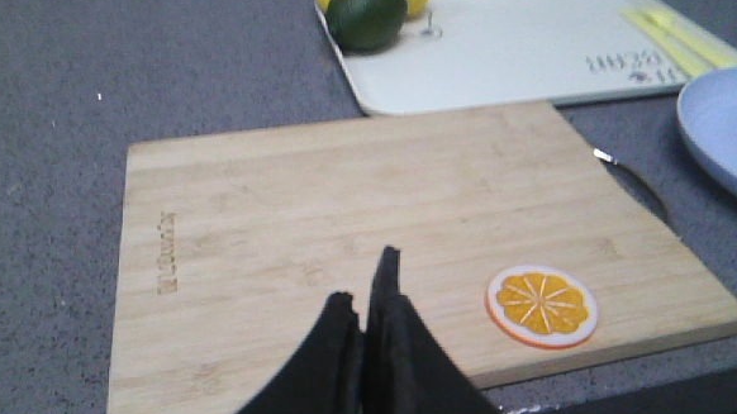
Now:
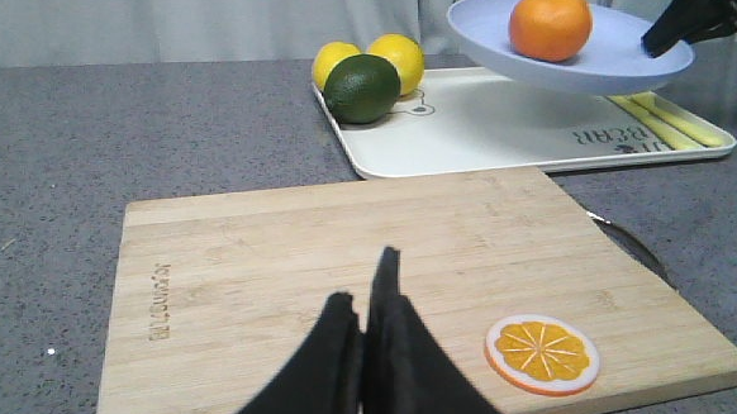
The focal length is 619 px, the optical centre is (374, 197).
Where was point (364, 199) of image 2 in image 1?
[367, 139]
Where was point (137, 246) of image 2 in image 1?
[141, 193]
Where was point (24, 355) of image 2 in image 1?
[37, 306]
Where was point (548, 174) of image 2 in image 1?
[558, 107]
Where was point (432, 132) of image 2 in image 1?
[439, 59]
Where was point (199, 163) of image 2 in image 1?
[200, 97]
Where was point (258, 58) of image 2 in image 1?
out of view
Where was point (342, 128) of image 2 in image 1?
[345, 56]
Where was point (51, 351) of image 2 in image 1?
[63, 302]
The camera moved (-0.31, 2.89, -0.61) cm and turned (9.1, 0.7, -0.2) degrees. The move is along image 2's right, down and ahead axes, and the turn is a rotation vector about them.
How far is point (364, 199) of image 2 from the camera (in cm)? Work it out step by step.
In image 1: (367, 139)
Lens distortion: small
Without the rotation = (367, 139) rotated by (-9.1, -0.7, 0.2) degrees = (359, 238)
Parallax in y = 238 − 199 = 39 px
Pixels from centre = 238 − 197 = 41 px
Depth = (focal length × move down − pixels from centre × move ahead) / parallax = (619 × 2.89 − 41 × (-0.61)) / 39 = (1788.91 − (-25.01)) / 39 = 1813.92 / 39 = 46.5 cm
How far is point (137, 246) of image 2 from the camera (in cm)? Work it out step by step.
In image 1: (141, 193)
Lens distortion: small
Without the rotation = (141, 193) rotated by (-9.1, -0.7, 0.2) degrees = (129, 291)
Parallax in y = 291 − 246 = 45 px
Pixels from centre = 291 − 197 = 94 px
Depth = (focal length × move down − pixels from centre × move ahead) / parallax = (619 × 2.89 − 94 × (-0.61)) / 45 = (1788.91 − (-57.34)) / 45 = 1846.25 / 45 = 41.0 cm
